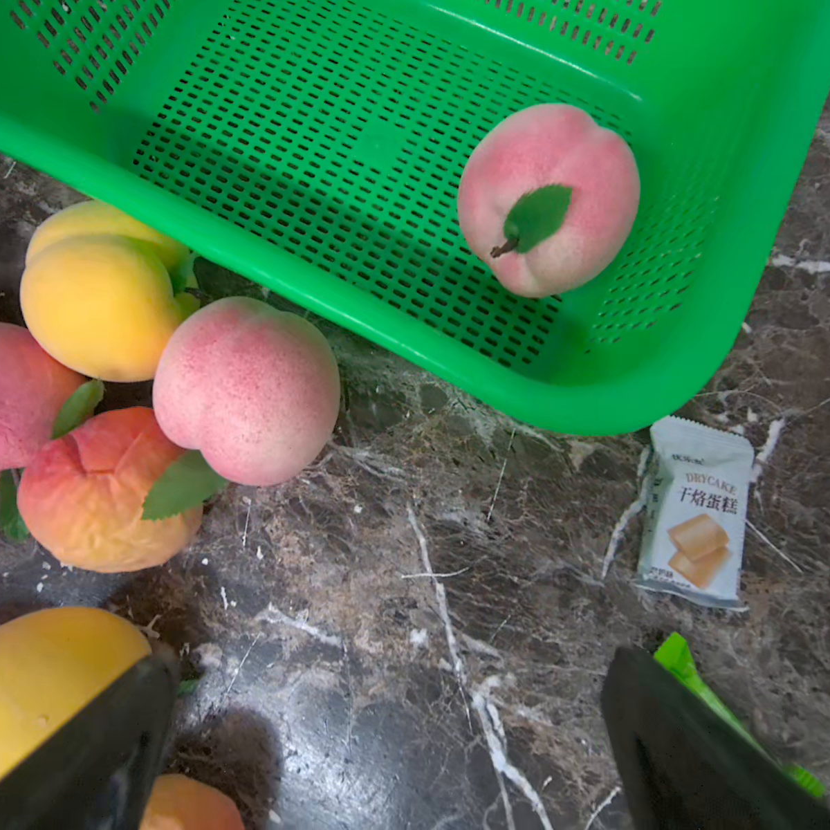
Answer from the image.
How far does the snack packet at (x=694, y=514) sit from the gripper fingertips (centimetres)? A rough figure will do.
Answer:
20 centimetres.
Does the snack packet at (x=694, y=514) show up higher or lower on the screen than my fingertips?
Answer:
Higher.
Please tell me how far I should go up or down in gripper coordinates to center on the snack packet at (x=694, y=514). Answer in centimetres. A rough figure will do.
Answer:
Down 6 centimetres.
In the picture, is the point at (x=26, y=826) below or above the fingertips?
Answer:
Below.
